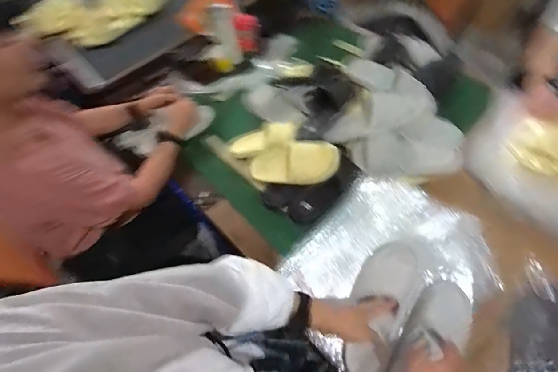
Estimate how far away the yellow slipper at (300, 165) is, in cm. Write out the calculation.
Edge pixels: (248, 162), (339, 162)
True span across the view ≈ 24.9 cm
Apparent span = 339 - 248 = 91 px
Focal length ≈ 300 px
Depth = focal length × true span / apparent span = 300 × 24.9 / 91 = 82.1 cm
